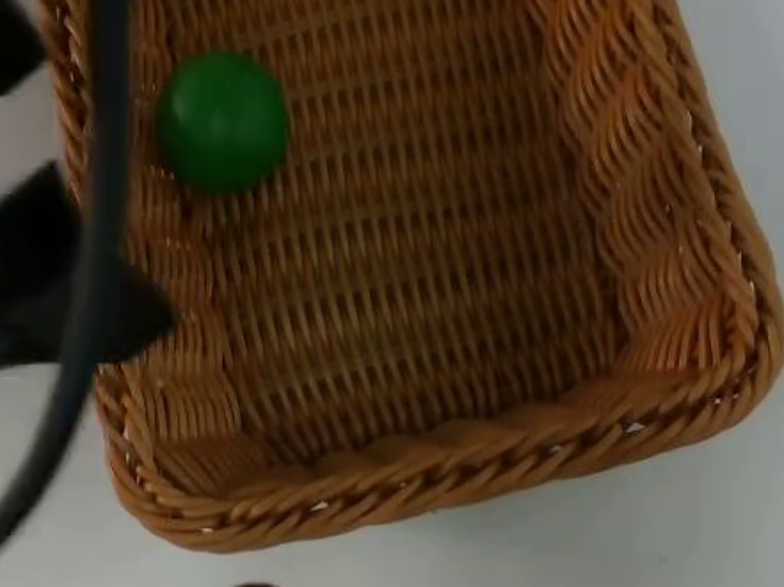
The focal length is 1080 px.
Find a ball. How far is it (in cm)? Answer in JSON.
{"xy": [224, 118], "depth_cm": 34.1}
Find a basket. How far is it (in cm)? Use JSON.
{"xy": [447, 454], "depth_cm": 29.2}
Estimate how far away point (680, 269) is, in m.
0.323
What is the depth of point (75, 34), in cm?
33.5
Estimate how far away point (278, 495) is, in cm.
29.2
